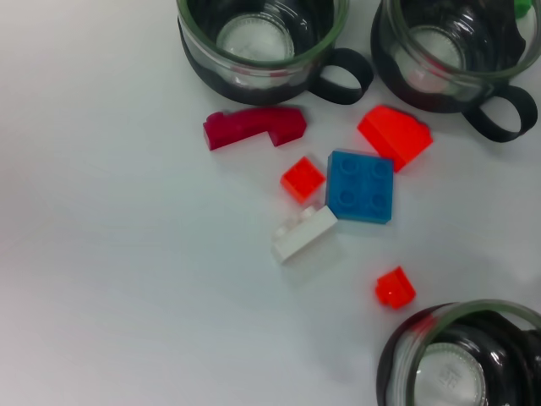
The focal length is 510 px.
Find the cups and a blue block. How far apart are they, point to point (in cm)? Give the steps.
Cups: at (259, 38), depth ≈ 27.4 cm
Blue block: at (361, 186), depth ≈ 25.0 cm
Difference across the image ≈ 9.5 cm
Depth difference = 27.4 − 25.0 = 2.4 cm
Total distance = √(difference across the image² + depth difference²) = √(9.5² + 2.4²) = 9.8 cm
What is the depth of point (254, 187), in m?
0.254
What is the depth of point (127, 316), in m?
0.233
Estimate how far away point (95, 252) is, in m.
0.238
